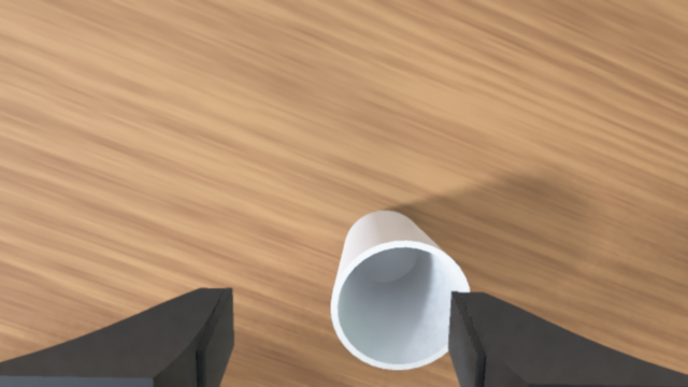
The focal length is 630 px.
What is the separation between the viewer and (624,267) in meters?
0.40

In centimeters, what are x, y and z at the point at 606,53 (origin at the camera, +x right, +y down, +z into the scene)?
(15.3, -8.1, 36.7)

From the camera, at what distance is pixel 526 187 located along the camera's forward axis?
1.270 ft

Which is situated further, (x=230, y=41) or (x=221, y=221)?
(x=221, y=221)

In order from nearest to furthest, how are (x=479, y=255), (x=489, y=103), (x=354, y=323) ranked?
(x=354, y=323), (x=489, y=103), (x=479, y=255)

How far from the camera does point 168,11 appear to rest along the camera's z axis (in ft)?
1.15

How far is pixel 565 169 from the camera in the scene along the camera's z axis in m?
0.39

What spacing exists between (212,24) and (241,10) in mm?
18

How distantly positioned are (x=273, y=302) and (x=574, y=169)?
0.668ft

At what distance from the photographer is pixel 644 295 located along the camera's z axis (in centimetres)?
41.0

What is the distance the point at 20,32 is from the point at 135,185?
0.342ft

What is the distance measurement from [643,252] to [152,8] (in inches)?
13.06

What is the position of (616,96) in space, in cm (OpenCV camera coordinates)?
(16.1, -5.8, 37.4)

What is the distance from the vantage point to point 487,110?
0.37 metres

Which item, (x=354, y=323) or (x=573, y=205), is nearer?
(x=354, y=323)

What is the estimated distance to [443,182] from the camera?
384mm

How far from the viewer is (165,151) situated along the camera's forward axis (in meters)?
0.37
